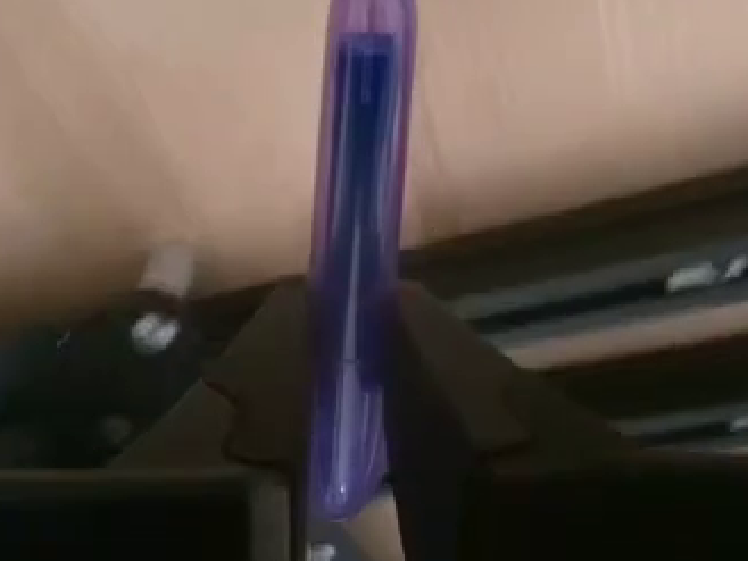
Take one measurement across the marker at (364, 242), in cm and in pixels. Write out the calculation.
True size ~ 1.0 cm
Edges: (314, 239), (398, 245)
Size in the image = sqrt((398 - 314)**2 + (245 - 239)**2) = 84 px
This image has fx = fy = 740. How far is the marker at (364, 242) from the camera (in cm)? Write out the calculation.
Depth = focal length * true size / size in the image = 740 * 1.0 / 84 = 8.8 cm
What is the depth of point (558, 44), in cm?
14.6
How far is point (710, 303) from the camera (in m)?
0.163
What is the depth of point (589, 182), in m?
0.166
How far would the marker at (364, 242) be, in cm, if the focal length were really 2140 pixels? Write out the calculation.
Depth = focal length * true size / size in the image = 2140 * 1.0 / 84 = 25.5 cm
